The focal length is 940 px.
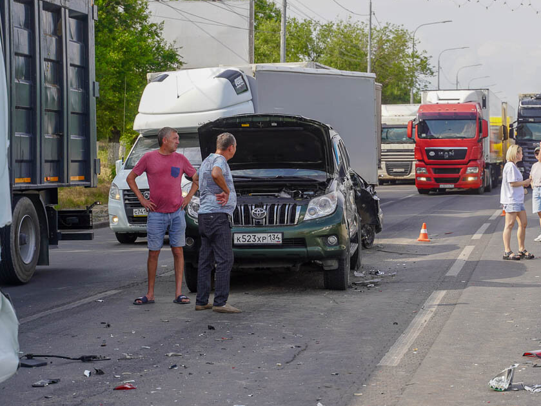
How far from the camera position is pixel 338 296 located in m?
10.4

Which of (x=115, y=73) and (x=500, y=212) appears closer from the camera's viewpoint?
(x=500, y=212)

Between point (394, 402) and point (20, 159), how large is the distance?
22.6 feet

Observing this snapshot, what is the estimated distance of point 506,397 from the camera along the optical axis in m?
5.95

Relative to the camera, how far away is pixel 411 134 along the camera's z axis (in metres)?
33.0

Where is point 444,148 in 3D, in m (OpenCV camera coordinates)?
(6.07, -1.89, 32.61)

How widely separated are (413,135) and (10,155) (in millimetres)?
23834

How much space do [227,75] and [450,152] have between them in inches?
674

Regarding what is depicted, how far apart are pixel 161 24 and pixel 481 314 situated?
140ft

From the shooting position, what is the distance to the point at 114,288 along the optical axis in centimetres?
1118

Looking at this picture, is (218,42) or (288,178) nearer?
(288,178)

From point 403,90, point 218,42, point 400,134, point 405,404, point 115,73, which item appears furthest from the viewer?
point 403,90

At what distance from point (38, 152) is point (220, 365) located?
5.67 metres

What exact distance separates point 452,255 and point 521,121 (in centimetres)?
2886

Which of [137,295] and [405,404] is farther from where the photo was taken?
[137,295]

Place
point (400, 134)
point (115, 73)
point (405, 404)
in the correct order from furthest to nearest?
1. point (400, 134)
2. point (115, 73)
3. point (405, 404)

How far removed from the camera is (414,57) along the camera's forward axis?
6942cm

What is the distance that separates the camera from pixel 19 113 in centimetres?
1136

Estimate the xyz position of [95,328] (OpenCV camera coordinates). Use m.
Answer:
(-1.58, 1.13, 8.56)

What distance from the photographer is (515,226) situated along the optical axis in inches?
780

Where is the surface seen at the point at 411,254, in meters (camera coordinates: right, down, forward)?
(2.18, 0.80, 14.58)

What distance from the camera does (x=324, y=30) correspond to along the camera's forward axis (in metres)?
68.0

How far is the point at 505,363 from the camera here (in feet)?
22.8
